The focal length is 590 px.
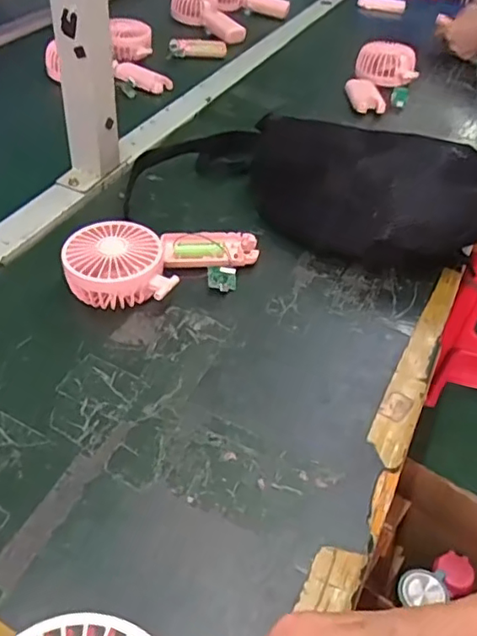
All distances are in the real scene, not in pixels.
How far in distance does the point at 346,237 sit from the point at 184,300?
17.2 cm

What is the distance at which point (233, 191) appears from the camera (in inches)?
26.50

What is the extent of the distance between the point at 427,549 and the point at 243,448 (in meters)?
0.670

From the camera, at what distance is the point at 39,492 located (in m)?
0.390

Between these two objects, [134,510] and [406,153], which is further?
[406,153]

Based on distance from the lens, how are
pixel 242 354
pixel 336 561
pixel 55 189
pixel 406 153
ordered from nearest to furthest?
pixel 336 561, pixel 242 354, pixel 406 153, pixel 55 189

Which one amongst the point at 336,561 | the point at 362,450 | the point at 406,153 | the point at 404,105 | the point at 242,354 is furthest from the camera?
the point at 404,105

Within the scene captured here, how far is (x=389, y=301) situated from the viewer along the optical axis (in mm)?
556

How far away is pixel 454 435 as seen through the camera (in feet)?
4.370

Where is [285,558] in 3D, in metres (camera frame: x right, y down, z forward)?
(0.029, 0.151, 0.369)

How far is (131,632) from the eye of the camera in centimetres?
23.2

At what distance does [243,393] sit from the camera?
46.3 centimetres

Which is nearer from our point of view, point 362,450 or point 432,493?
point 362,450

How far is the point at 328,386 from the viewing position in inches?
18.64

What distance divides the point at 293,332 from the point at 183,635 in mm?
262

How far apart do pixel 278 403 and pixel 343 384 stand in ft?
0.190

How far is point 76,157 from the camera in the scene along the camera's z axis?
64.6 cm

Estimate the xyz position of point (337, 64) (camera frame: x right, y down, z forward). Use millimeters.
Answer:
(164, -421, 986)

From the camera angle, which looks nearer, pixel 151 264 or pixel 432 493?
pixel 151 264

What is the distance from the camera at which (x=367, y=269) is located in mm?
582

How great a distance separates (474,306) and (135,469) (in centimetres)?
97.5

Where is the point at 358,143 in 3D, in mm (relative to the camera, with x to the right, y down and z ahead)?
(121, -176, 600)

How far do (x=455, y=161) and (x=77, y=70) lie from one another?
37.4 cm
